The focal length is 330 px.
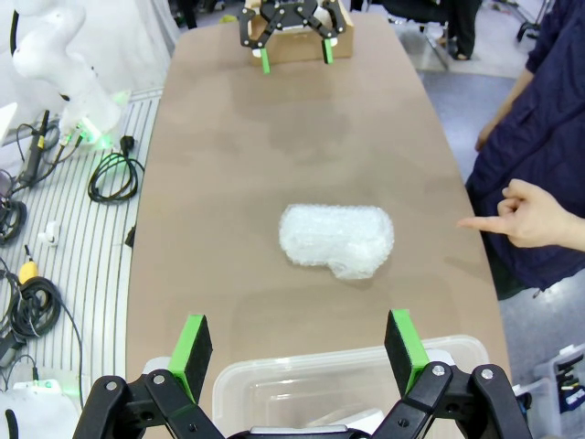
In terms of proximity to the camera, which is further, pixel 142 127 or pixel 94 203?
pixel 142 127

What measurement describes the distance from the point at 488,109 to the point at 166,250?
214.8 centimetres

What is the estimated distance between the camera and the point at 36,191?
0.78 meters

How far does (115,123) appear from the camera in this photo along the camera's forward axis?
0.84 metres

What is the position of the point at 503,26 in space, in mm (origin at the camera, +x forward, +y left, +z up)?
(2348, -2046, 1948)

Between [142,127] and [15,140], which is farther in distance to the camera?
[15,140]

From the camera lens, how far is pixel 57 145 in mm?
837

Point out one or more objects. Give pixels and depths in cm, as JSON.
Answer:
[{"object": "tub", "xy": [274, 390], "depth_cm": 43.1}, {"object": "wrapped clock", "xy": [335, 241], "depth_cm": 43.7}]

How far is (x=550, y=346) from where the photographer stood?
1181 mm

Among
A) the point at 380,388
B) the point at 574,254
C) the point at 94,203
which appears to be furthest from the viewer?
the point at 94,203

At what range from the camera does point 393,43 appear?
74.7 centimetres

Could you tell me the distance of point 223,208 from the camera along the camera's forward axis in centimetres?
55.7

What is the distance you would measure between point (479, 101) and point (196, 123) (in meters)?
1.98

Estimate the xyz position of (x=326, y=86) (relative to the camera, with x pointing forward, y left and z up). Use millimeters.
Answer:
(677, -73, 303)

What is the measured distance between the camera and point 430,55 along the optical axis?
81.57 inches

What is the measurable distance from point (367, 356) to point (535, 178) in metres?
0.43

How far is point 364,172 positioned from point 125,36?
5.740 ft

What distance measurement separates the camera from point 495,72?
2013mm
